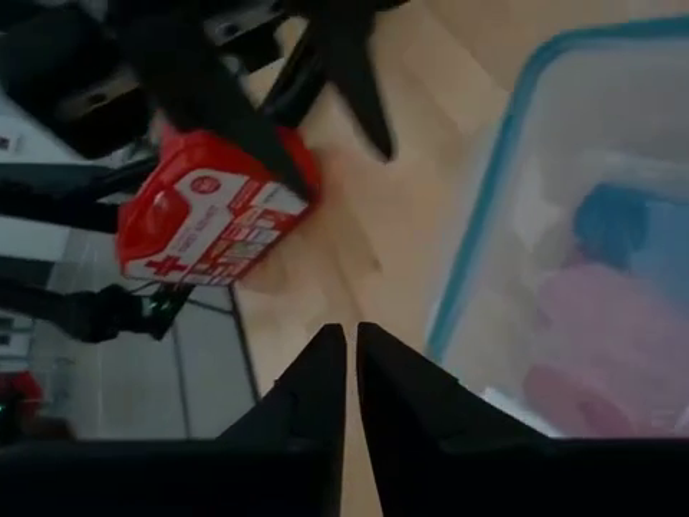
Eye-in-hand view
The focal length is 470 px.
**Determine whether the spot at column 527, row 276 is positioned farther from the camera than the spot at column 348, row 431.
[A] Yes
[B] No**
B

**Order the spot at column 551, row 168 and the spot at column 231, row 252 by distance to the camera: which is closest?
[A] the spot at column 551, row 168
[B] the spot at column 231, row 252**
A

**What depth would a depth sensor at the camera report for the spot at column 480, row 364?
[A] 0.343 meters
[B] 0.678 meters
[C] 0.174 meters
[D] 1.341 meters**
A

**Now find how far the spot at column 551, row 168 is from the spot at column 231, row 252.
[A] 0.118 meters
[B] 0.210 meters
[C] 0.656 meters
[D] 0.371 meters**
D

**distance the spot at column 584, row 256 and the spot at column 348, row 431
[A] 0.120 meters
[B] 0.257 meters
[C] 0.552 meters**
B

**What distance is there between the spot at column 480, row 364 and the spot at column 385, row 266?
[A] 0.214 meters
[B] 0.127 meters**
B

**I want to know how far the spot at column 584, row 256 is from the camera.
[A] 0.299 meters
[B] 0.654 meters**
A

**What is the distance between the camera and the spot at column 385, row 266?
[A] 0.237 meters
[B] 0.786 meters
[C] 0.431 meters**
C

